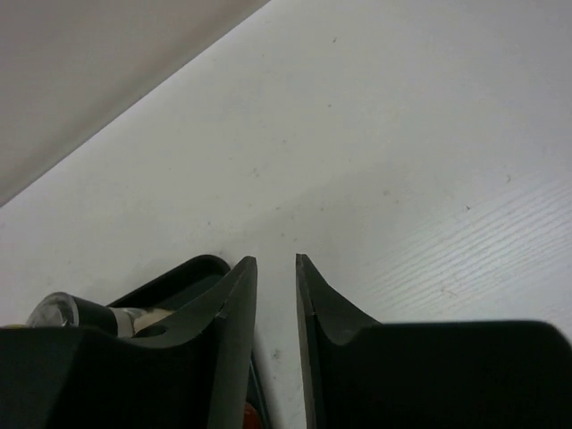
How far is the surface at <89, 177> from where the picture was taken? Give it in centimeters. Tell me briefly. The surface at <89, 177> appears at a camera distance of 52.7 centimeters.
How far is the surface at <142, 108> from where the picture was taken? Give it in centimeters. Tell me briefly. The surface at <142, 108> appears at a camera distance of 52.7 centimeters.
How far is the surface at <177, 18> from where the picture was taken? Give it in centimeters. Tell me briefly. The surface at <177, 18> appears at a camera distance of 48.4 centimeters.
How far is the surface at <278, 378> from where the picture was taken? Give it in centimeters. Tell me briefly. The surface at <278, 378> appears at a camera distance of 29.8 centimeters.
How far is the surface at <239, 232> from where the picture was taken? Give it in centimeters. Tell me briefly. The surface at <239, 232> appears at a camera distance of 36.8 centimeters.
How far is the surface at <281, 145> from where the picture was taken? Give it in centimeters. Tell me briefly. The surface at <281, 145> appears at a camera distance of 38.4 centimeters.
